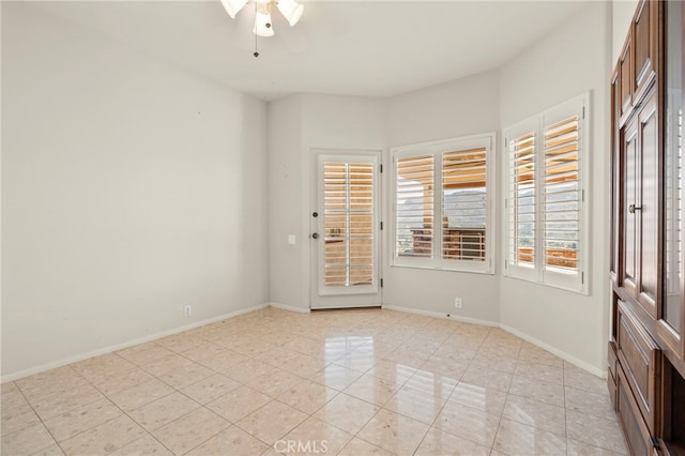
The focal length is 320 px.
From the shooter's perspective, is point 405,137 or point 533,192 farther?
point 405,137

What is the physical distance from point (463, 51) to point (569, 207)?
71.5 inches

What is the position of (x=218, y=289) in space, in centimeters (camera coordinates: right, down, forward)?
(-154, 77, 402)

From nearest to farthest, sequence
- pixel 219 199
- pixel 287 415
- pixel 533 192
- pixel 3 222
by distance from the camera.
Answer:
1. pixel 287 415
2. pixel 3 222
3. pixel 533 192
4. pixel 219 199

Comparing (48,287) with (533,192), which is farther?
(533,192)

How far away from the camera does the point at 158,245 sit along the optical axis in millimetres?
3400

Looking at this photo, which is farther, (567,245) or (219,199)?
(219,199)

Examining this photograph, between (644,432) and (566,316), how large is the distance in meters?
1.68

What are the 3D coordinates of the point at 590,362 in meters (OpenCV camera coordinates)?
(2.00, 1.09, 2.61)

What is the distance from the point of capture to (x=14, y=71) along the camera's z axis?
2.46 m

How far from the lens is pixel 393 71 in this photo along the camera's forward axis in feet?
12.0

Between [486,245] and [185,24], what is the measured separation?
3.69m

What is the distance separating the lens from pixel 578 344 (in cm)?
271

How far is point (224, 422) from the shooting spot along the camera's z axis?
1.98 m

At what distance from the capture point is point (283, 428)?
191 cm

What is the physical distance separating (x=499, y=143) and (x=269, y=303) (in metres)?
3.62

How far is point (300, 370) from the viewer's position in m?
2.65

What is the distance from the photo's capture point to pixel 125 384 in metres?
2.43

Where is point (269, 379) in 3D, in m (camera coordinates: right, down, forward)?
(-0.57, 1.18, 2.51)

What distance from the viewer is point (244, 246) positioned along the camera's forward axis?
434 cm

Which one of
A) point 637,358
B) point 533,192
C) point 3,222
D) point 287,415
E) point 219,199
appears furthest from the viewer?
point 219,199

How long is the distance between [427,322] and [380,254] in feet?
3.54

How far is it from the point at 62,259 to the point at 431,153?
388cm
